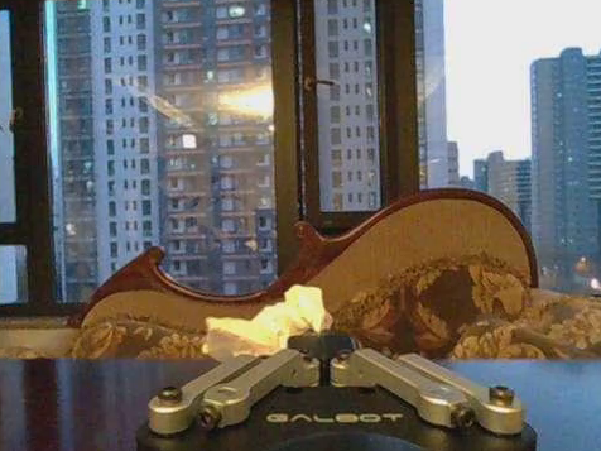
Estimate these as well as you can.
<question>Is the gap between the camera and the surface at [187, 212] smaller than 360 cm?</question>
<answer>yes</answer>
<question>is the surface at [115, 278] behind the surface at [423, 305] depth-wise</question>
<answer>yes</answer>
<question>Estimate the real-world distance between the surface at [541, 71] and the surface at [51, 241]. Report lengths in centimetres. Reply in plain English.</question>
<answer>About 262 cm apart.</answer>
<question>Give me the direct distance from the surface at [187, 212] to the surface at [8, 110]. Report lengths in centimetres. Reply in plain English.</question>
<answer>~109 cm</answer>
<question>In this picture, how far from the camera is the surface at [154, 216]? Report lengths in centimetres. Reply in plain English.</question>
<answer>The depth is 256 cm.</answer>
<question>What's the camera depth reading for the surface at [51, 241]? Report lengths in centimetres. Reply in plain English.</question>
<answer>Roughly 258 cm.</answer>
